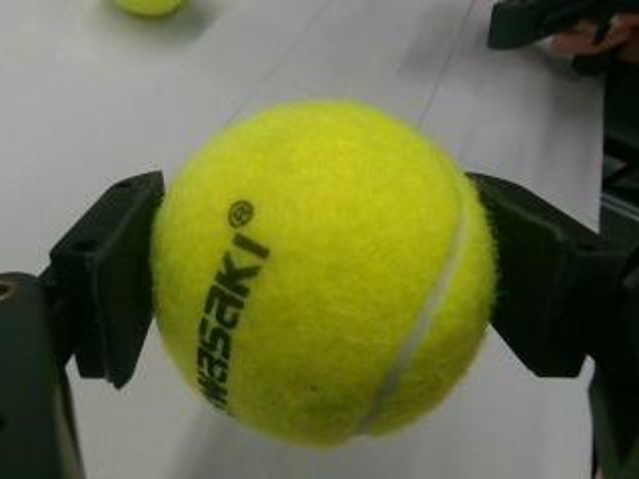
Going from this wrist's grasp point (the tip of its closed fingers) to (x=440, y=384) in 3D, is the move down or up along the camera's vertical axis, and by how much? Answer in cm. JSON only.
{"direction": "down", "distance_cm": 3.0}

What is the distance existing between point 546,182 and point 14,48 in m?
0.304

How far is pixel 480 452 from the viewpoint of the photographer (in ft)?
0.543

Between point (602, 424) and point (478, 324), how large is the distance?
0.084 ft

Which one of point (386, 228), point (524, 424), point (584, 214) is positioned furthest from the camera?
point (584, 214)

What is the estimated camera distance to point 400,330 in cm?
7.1

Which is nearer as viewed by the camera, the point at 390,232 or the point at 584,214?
the point at 390,232

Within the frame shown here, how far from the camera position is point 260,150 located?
7.7cm

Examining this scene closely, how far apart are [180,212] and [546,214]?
72mm

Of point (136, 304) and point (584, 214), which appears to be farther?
point (584, 214)

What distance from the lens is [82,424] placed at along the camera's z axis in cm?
13.8

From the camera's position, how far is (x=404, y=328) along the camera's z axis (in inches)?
2.80

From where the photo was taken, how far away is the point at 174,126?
21.7 centimetres

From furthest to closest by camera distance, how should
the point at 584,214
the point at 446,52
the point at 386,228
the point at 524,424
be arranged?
1. the point at 446,52
2. the point at 584,214
3. the point at 524,424
4. the point at 386,228

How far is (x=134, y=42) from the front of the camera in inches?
9.66

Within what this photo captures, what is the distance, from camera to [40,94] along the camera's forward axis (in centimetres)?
20.9

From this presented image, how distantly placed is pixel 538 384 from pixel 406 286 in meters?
0.148

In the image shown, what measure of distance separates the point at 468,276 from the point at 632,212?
53.96 inches

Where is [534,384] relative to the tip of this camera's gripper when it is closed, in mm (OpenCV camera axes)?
(93, 65, 78)

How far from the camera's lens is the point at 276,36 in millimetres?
277

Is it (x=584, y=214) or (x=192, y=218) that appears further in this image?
(x=584, y=214)

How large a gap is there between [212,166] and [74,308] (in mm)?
36

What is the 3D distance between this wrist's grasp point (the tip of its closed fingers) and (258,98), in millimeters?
156

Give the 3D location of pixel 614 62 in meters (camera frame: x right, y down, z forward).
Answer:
(0.200, -0.121, 0.311)

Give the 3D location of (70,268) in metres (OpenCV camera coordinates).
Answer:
(-0.043, 0.005, 0.072)

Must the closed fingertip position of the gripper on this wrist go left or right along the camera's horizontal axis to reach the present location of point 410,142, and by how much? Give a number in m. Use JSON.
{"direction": "right", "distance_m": 0.021}

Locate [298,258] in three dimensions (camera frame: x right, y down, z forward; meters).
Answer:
(-0.003, 0.003, 0.069)
